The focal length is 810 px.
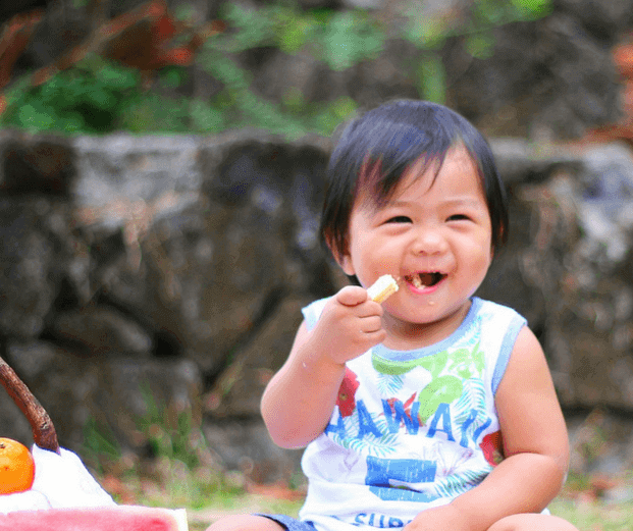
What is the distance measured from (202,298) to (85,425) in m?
0.79

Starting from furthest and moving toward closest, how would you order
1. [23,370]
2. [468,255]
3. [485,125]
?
[485,125]
[23,370]
[468,255]

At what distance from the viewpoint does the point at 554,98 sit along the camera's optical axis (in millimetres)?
5130

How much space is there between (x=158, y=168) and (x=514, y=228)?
171 cm

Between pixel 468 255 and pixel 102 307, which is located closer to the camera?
pixel 468 255

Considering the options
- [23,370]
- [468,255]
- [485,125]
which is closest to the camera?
[468,255]

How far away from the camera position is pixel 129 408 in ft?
12.4

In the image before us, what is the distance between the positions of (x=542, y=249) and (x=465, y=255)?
2153 mm

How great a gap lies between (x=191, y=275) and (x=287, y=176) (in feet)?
2.13

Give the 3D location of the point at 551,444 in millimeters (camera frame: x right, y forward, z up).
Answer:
(552, 1881, -421)

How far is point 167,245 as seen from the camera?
3781 mm

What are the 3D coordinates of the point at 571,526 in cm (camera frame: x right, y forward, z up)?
(54, 170, -56)

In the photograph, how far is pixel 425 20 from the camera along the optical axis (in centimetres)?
537

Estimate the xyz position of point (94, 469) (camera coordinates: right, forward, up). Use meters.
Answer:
(-1.01, 3.68, -0.93)

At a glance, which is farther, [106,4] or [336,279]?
[106,4]

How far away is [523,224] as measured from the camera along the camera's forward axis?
12.8 feet

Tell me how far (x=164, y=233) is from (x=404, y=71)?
228 centimetres

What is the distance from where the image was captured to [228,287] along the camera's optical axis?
12.6 ft

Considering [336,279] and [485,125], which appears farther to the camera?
[485,125]

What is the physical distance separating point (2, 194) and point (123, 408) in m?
1.11

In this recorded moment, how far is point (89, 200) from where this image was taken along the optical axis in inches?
149

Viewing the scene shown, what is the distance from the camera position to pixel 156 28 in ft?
16.3

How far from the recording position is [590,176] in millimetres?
4058
